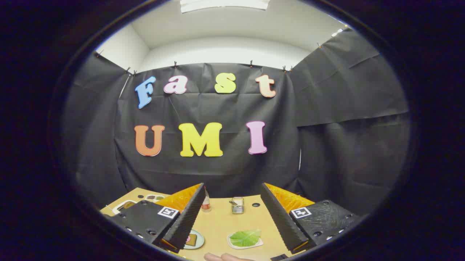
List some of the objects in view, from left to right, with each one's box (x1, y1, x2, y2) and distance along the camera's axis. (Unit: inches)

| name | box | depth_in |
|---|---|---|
| black curtain | [115, 63, 301, 198] | 38.1 |
| orange letter | [134, 125, 165, 156] | 31.1 |
| blue letter | [135, 76, 155, 109] | 32.1 |
| pink letter | [164, 75, 188, 94] | 35.0 |
| yellow letter | [179, 123, 223, 157] | 36.5 |
| clear plastic bottle | [201, 188, 211, 212] | 21.4 |
| yellow letter | [215, 73, 236, 93] | 38.0 |
| pink letter | [246, 121, 267, 154] | 38.1 |
| orange letter | [255, 75, 276, 98] | 39.9 |

